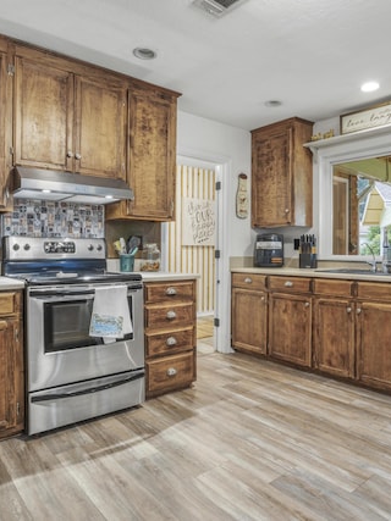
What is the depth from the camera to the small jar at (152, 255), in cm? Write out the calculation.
Edges: (150, 243), (150, 272)
Actual size parallel to the image plane ~ 25.5 cm
Size in pixels = 272 - 243 = 29 px
Focal length ~ 390 px
Depth = focal length * actual size / size in pixels = 390 * 25.5 / 29 = 342.9 cm
